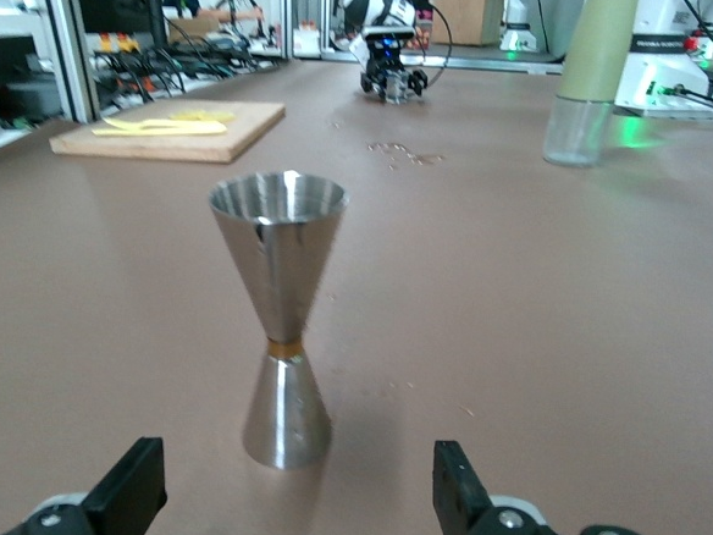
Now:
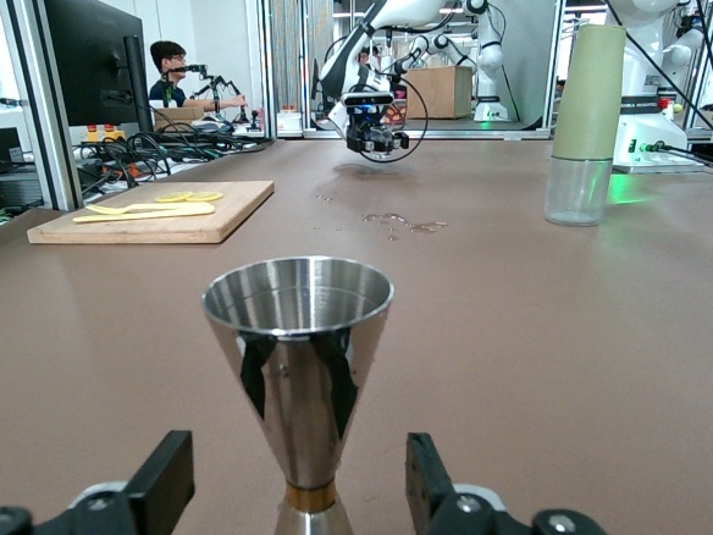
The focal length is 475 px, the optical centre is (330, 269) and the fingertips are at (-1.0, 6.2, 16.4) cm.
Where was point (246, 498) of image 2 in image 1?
[240, 364]
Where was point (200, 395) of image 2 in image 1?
[208, 291]
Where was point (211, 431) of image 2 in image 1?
[217, 319]
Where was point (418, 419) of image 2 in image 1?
[388, 320]
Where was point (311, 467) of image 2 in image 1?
[283, 325]
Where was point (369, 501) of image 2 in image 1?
[337, 373]
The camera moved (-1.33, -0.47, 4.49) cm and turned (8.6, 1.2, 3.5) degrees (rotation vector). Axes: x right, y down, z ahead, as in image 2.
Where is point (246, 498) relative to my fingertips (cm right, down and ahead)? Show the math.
In image 1: (240, 364)
Lens distortion: small
With the camera's turn undone = (240, 364) rotated by (-8.6, -1.2, -3.5) degrees = (234, 448)
Parallax in y = 448 − 498 = -50 px
Pixels from centre = 448 − 269 = 179 px
Depth = (focal length × move down − pixels from centre × move ahead) ÷ parallax = (475 × (-0.47) − 179 × 4.49) ÷ (-50) = (-223.25 − 803.71) ÷ (-50) = -1026.96 ÷ (-50) = 20.5 cm
Right of the camera = (x − centre x) × depth ÷ focal length = (246 − 330) × 20.5 ÷ 475 = -3.6 cm
Down from the camera = (y − centre y) × depth ÷ focal length = (498 − 269) × 20.5 ÷ 475 = 9.9 cm
Offset = (right, down, depth) − fingertips = (-3.6, 9.9, 20.5) − (-1.0, 6.2, 16.4) = (-2.6, 3.7, 4.1) cm
Between the fingers? no
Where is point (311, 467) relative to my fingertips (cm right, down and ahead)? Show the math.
In image 1: (283, 325)
Lens distortion: small
With the camera's turn undone = (283, 325) rotated by (-8.6, -1.2, -3.5) degrees = (277, 403)
Parallax in y = 403 − 467 = -64 px
Pixels from centre = 403 − 269 = 134 px
Depth = (focal length × move down − pixels from centre × move ahead) ÷ parallax = (475 × (-0.47) − 134 × 4.49) ÷ (-64) = (-223.25 − 601.66) ÷ (-64) = -824.91 ÷ (-64) = 12.9 cm
Right of the camera = (x − centre x) × depth ÷ focal length = (311 − 330) × 12.9 ÷ 475 = -0.5 cm
Down from the camera = (y − centre y) × depth ÷ focal length = (467 − 269) × 12.9 ÷ 475 = 5.4 cm
Offset = (right, down, depth) − fingertips = (-0.5, 5.4, 12.9) − (-1.0, 6.2, 16.4) = (0.5, -0.8, -3.5) cm
Between the fingers? maybe
